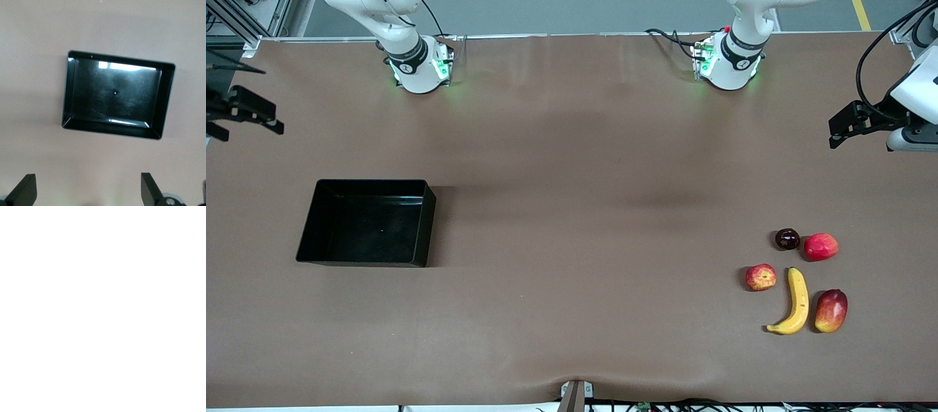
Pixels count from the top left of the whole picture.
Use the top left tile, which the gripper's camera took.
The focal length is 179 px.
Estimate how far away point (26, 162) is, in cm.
70.1
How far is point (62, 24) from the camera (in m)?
0.594
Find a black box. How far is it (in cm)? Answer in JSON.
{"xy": [69, 92], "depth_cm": 61.0}
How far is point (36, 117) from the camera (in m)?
0.663
